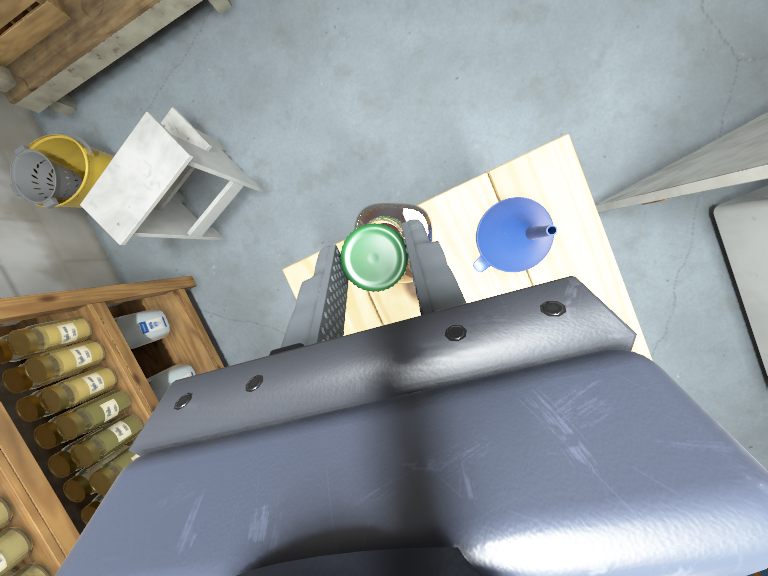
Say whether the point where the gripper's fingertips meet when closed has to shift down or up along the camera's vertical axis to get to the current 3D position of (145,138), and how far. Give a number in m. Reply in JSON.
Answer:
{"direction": "up", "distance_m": 0.449}

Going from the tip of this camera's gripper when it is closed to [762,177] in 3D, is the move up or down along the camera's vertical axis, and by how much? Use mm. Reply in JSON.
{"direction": "up", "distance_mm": 230}

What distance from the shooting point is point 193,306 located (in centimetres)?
149.3

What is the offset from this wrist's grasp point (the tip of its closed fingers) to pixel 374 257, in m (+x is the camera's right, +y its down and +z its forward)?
(0.001, 0.006, -0.011)

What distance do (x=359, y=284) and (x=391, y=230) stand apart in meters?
0.03

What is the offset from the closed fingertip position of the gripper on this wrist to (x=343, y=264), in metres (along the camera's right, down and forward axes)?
(-0.016, 0.009, -0.009)

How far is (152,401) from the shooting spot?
1.05 m

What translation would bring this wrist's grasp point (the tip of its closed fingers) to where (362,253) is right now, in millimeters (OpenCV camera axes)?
(-5, 4, -11)

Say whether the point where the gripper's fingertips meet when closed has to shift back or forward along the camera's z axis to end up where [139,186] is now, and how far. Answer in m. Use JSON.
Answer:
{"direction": "forward", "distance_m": 0.744}

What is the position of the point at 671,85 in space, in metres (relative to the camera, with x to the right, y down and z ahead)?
(1.160, -0.817, 1.120)

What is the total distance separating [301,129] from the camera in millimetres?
1303

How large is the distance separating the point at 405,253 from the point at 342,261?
0.109 feet

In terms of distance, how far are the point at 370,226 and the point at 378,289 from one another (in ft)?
0.11

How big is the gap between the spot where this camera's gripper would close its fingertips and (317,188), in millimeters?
1302

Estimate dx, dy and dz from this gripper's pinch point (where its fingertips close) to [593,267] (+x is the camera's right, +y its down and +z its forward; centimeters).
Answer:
(33.0, -1.0, 27.5)

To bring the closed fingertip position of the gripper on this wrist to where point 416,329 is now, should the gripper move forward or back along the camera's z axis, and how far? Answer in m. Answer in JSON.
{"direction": "back", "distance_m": 0.088}

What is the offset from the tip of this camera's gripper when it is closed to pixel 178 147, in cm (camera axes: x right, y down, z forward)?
(-63.6, -41.7, 71.2)

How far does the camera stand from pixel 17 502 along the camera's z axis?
687 millimetres

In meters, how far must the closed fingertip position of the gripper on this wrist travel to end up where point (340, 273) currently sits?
0.03

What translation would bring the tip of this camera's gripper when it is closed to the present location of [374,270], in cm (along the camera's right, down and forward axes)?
(0.1, 1.3, -1.0)
